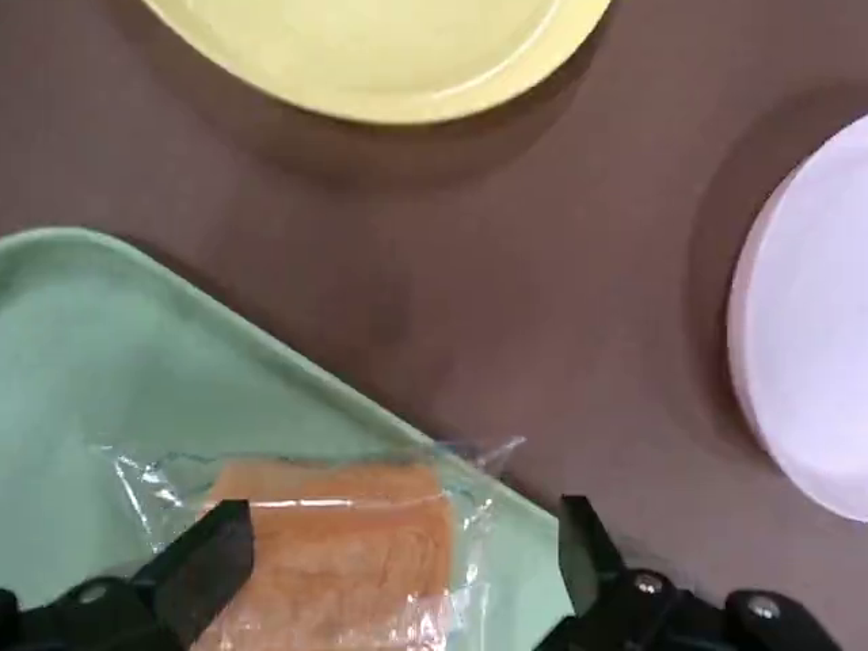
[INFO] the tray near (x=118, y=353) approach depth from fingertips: 1.8 cm
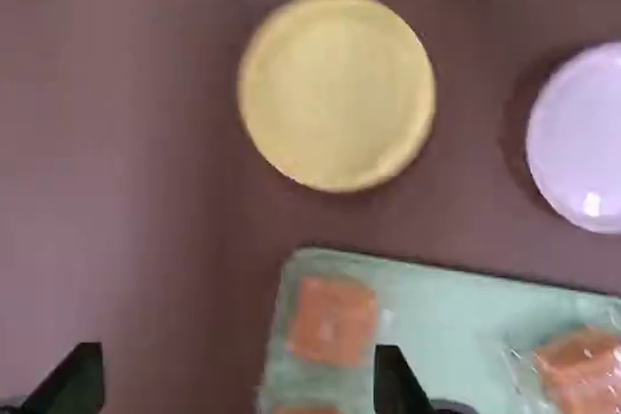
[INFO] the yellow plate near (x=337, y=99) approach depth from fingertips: 31.7 cm
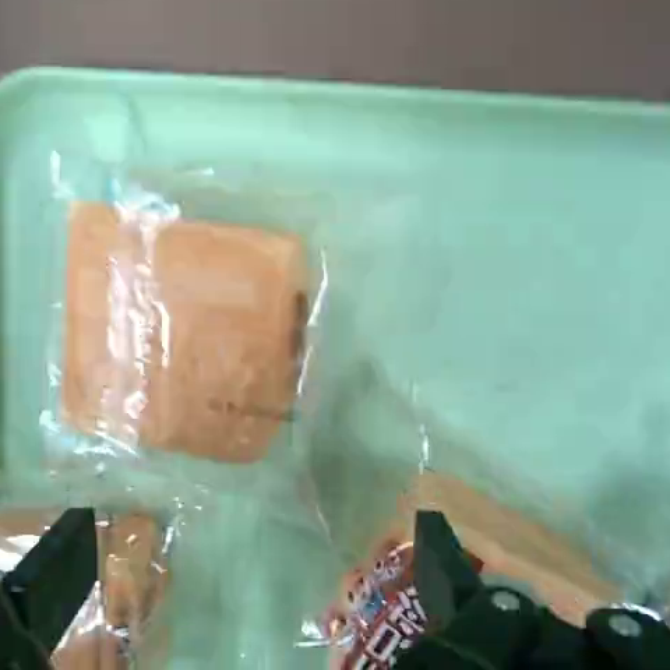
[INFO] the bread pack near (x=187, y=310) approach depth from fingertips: 3.7 cm
